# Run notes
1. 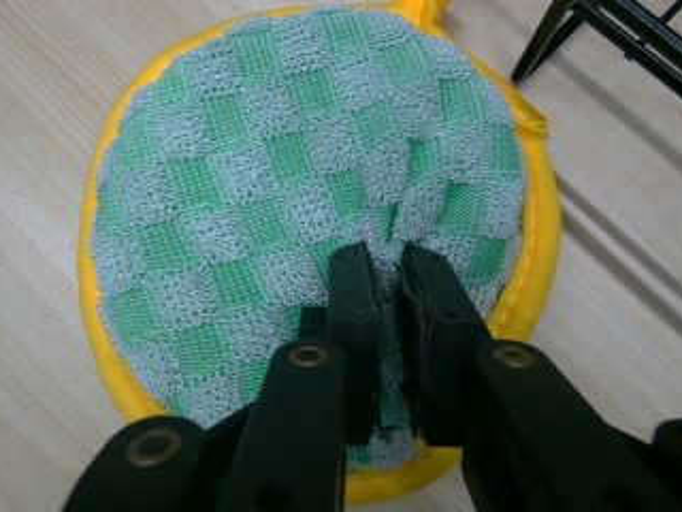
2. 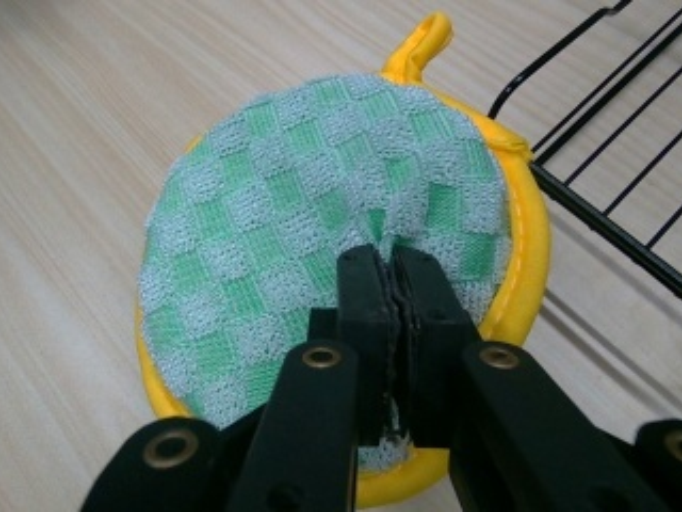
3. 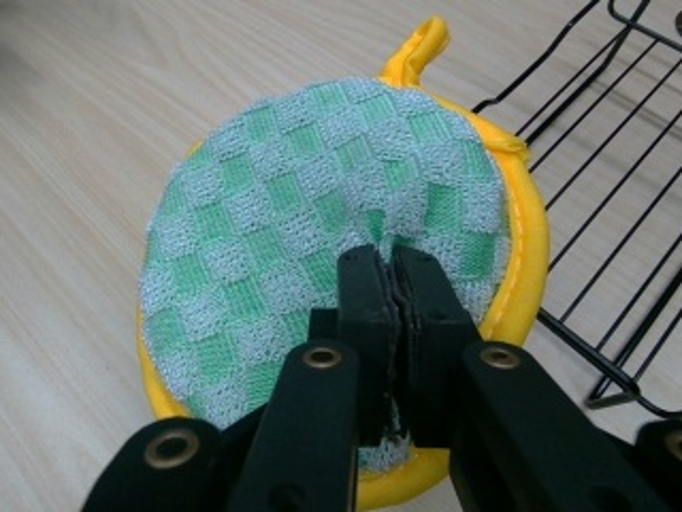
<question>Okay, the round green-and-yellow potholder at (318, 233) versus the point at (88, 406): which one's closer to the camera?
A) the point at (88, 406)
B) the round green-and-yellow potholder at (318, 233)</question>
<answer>B</answer>
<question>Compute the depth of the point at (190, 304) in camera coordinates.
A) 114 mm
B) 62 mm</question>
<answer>A</answer>
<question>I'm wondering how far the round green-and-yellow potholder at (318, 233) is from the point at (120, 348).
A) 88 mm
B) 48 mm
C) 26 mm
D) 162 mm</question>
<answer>D</answer>
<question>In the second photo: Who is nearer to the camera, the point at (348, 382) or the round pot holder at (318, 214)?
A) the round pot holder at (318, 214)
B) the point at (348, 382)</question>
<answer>B</answer>
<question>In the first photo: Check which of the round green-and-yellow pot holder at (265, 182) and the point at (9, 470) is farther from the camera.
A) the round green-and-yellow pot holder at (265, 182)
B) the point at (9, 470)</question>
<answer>B</answer>
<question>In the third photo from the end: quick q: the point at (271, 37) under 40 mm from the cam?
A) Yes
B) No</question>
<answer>B</answer>
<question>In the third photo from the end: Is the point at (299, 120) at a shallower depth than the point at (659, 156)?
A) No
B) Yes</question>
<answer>B</answer>
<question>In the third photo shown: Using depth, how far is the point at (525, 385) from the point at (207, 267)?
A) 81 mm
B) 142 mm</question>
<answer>A</answer>
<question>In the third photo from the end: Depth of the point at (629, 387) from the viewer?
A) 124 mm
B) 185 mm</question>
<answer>A</answer>
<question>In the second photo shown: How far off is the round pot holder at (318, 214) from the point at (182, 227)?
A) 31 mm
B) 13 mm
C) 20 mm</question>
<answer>A</answer>
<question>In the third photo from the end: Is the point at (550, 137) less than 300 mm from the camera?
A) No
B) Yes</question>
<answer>B</answer>
